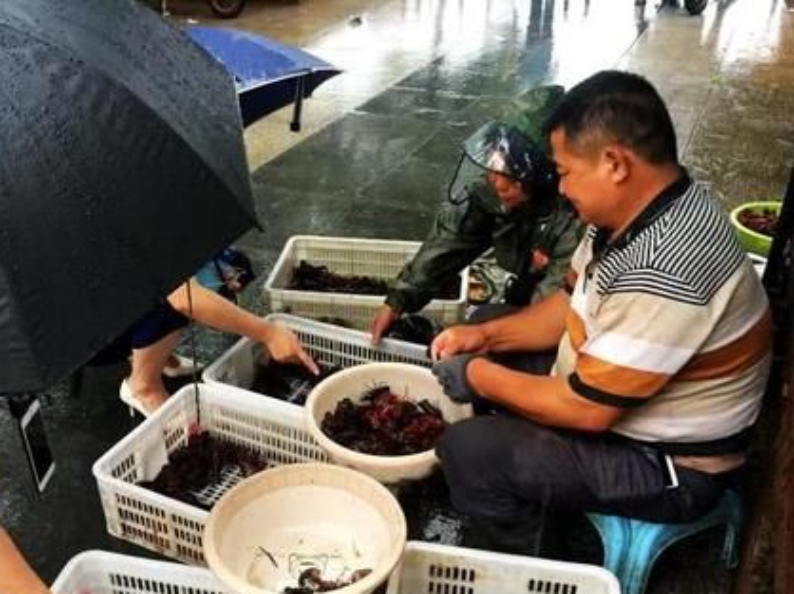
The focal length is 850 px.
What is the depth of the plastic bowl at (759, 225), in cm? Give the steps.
Endpoints: (764, 200), (764, 257)
Physical span ≈ 28.4 cm
Span in the image = 257 - 200 = 57 px
Distance = focal length * physical span / span in the image = 850 * 28.4 / 57 = 423.5 cm
